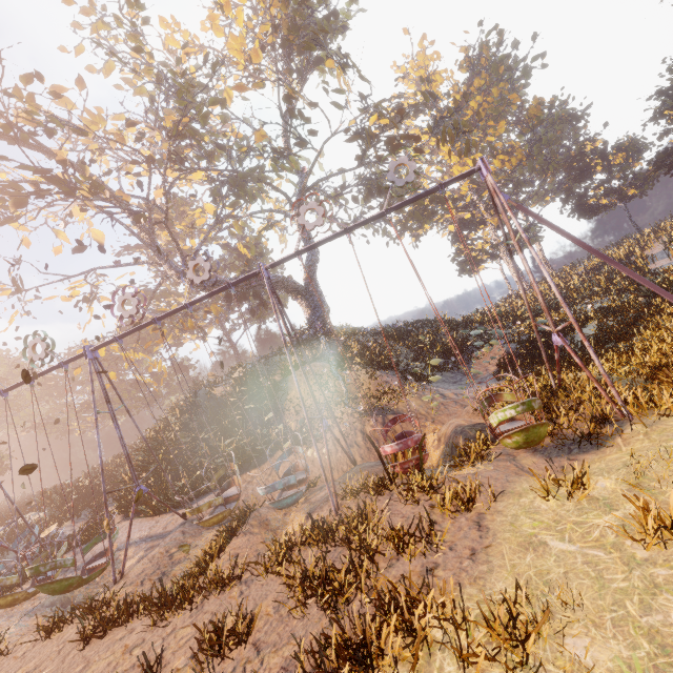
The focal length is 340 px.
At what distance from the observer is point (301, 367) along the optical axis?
8.87 m

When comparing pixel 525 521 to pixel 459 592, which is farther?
pixel 525 521

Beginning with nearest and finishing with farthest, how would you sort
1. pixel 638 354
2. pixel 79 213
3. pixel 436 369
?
pixel 638 354, pixel 436 369, pixel 79 213

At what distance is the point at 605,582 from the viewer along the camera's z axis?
3.46 m

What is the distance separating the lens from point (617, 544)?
384 cm

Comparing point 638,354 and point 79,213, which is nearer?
point 638,354

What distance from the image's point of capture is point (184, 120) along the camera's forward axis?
58.4 feet

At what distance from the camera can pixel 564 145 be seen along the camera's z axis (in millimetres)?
40031

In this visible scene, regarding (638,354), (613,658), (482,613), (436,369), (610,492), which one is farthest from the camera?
(436,369)

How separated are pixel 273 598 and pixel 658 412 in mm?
7246

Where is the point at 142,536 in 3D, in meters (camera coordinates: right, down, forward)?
(-6.68, 6.90, 11.59)

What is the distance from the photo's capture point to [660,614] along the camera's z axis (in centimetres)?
297

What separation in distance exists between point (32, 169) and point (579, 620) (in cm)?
2118

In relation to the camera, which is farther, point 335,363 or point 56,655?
point 335,363

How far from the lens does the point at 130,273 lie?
2703cm

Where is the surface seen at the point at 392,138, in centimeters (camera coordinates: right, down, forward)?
(370, -1303, 2212)

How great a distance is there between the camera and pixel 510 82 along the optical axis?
37500 mm

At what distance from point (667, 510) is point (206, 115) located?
20746mm

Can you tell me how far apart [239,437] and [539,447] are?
38.5 ft

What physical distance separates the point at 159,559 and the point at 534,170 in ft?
163

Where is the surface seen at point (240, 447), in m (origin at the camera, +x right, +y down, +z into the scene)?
(-4.17, 4.81, 14.59)

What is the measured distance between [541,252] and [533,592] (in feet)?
166

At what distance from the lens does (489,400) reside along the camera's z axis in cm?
854
